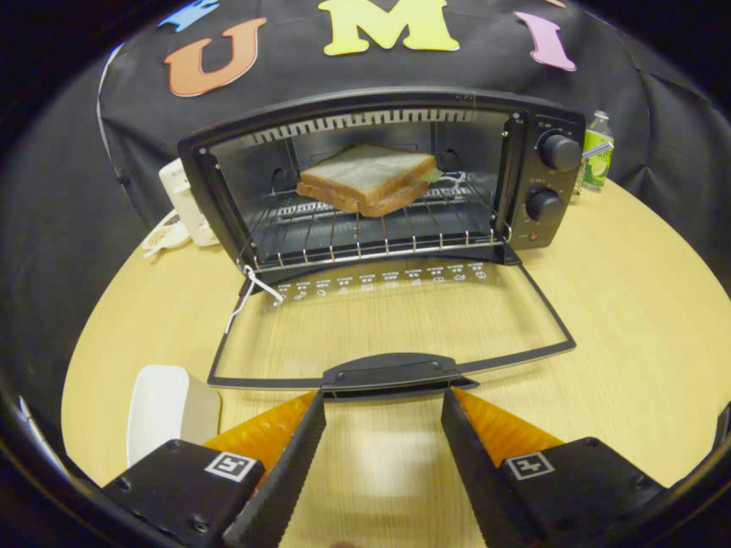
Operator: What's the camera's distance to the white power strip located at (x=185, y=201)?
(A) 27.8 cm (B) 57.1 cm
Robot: (A)
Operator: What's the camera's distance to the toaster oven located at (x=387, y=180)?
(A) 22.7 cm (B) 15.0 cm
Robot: (A)
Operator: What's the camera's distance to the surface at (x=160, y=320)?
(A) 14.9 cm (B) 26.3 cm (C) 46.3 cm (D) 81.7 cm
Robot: (B)
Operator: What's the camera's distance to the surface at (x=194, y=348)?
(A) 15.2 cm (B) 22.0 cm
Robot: (B)
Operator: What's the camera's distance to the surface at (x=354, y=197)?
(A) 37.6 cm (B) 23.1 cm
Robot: (B)
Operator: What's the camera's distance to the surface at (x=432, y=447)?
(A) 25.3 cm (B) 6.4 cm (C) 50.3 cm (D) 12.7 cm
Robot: (D)
